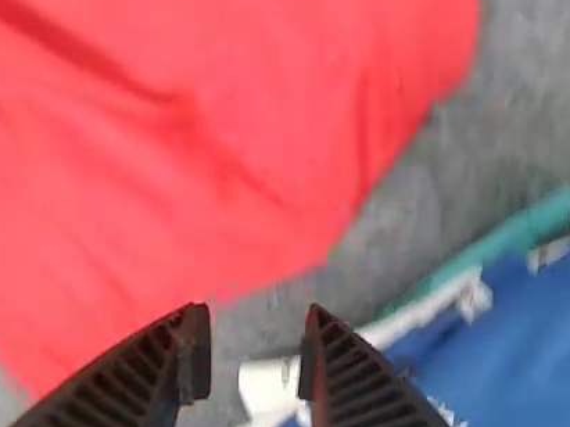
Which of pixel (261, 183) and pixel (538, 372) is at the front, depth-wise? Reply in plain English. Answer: Pixel (538, 372), I think.
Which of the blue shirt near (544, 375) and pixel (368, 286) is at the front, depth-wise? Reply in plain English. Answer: The blue shirt near (544, 375), I think.
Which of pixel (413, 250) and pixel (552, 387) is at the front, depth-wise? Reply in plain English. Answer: Pixel (552, 387), I think.
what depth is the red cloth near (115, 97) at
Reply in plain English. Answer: The depth is 22.8cm.
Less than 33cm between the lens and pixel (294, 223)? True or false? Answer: true
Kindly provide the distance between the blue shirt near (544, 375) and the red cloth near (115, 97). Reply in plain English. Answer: Around 17.7cm.
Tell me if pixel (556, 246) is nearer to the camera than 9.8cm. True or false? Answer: false
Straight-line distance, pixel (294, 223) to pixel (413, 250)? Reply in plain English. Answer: About 5.1cm, straight-line.
